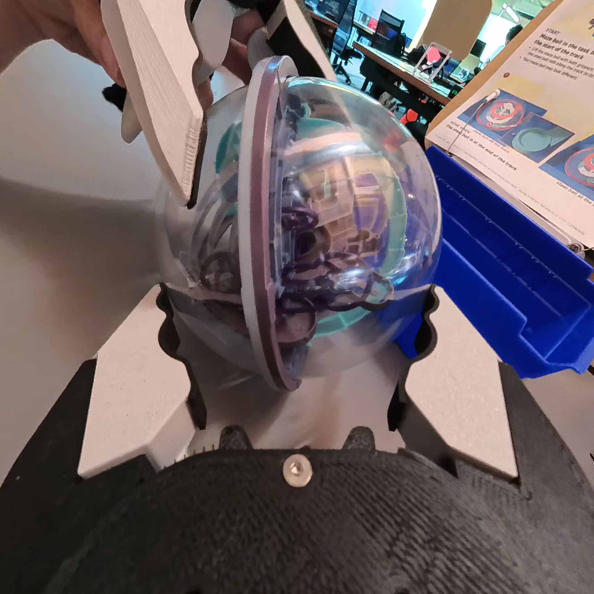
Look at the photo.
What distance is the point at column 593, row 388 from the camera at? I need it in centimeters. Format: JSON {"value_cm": 31.1}
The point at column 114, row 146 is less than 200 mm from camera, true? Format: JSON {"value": false}
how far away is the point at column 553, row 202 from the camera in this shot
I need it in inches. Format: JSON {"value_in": 11.4}
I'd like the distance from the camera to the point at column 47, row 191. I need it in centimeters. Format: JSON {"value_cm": 21.4}
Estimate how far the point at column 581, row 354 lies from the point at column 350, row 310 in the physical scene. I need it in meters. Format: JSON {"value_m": 0.163}
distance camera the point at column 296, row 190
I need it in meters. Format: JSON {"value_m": 0.086}
